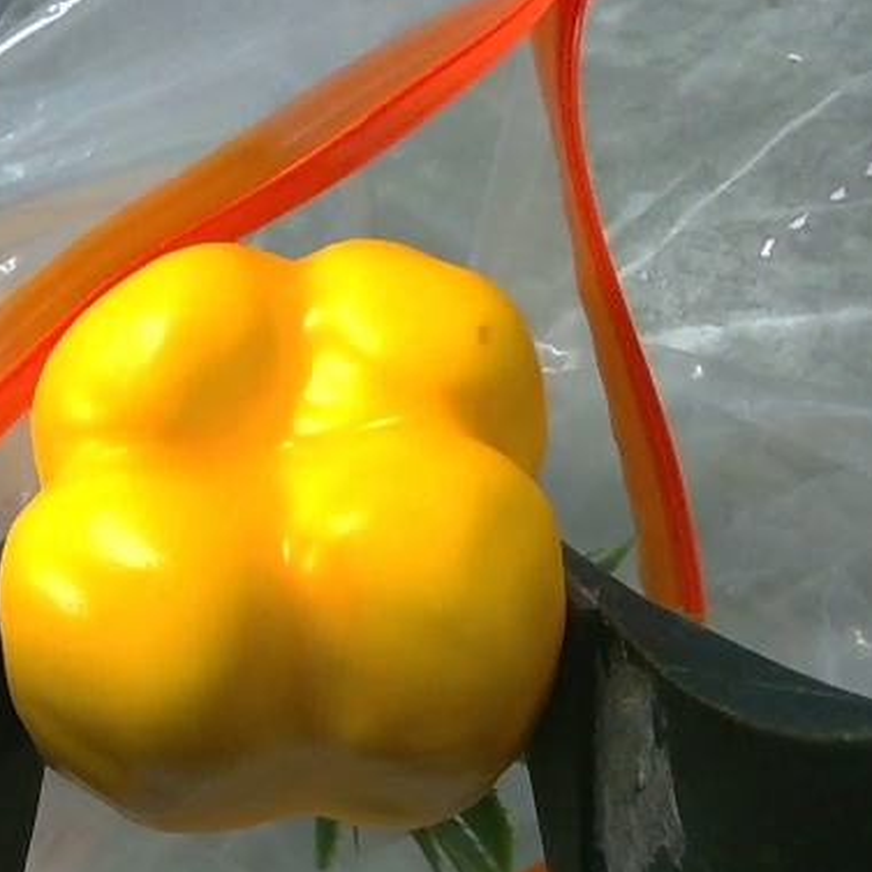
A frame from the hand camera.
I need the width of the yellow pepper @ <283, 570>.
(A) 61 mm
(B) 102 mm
A
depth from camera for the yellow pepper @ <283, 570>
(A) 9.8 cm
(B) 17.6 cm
A
